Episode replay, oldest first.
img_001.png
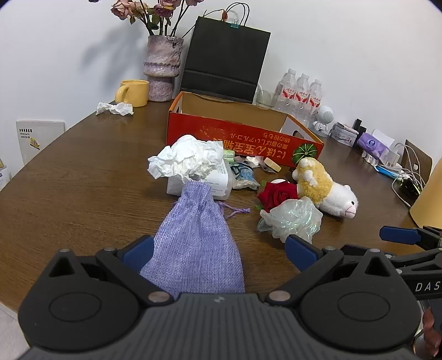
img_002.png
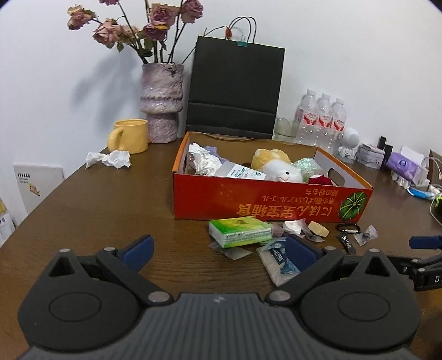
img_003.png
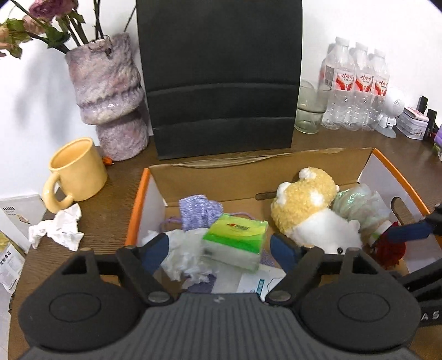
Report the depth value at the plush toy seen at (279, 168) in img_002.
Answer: 38.3 cm
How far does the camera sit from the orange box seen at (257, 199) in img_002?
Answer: 27.7 cm
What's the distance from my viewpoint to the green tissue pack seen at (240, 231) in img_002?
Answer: 23.0 cm
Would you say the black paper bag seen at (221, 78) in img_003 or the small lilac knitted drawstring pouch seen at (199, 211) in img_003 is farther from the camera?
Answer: The black paper bag
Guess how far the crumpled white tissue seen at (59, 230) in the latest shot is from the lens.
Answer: 23.8 cm
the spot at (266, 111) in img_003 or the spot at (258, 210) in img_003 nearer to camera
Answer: The spot at (258, 210) in img_003
